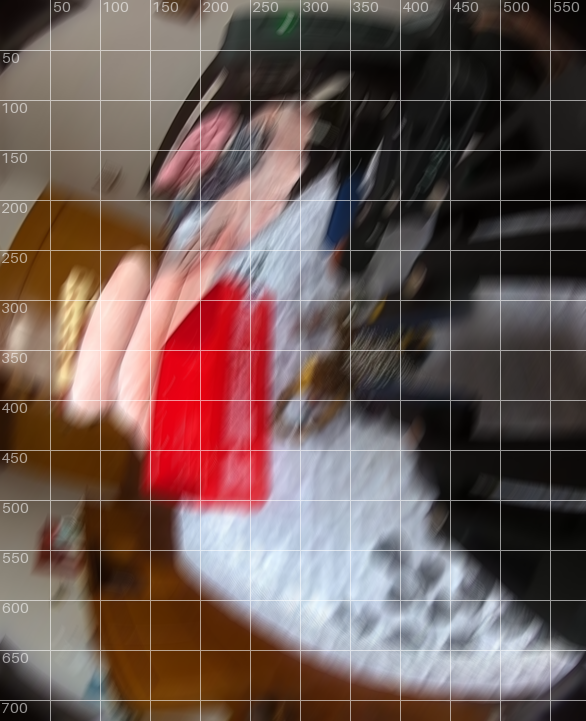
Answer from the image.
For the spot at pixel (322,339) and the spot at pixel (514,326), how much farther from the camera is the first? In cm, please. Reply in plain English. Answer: About 12.4 centimetres further away.
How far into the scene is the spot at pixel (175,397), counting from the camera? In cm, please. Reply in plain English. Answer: The depth is 42.6 centimetres.
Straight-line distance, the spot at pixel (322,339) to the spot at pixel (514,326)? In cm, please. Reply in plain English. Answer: Best guess: 16.1 centimetres.
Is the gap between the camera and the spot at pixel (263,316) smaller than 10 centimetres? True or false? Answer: False
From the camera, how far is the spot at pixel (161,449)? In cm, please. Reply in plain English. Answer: Maybe 37.7 centimetres.
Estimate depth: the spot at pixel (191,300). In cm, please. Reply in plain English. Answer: Its depth is about 87.0 centimetres.
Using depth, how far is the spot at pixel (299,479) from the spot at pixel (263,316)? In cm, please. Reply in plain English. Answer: I get 18.2 centimetres.
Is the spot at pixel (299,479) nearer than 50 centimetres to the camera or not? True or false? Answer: True
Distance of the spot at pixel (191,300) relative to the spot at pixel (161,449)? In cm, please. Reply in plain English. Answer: Roughly 61.1 centimetres.
